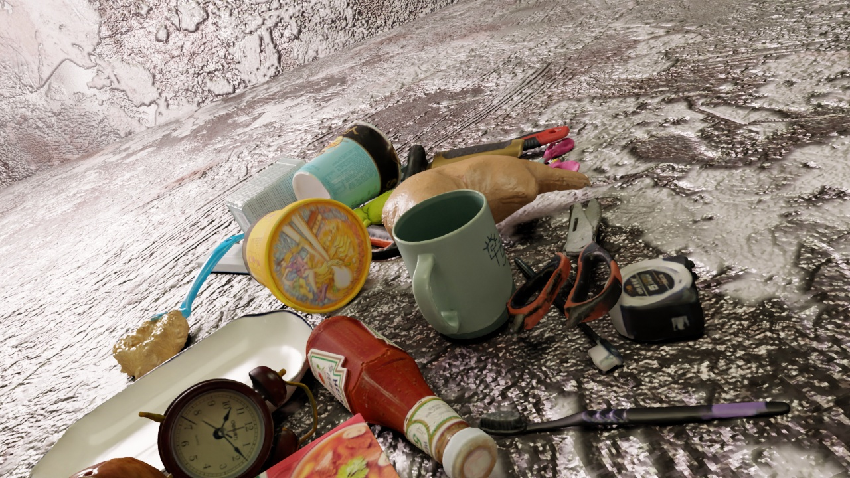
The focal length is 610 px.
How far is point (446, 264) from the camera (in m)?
0.465
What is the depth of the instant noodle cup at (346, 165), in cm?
82.5
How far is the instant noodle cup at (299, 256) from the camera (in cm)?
66.3
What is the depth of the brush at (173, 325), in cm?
73.6
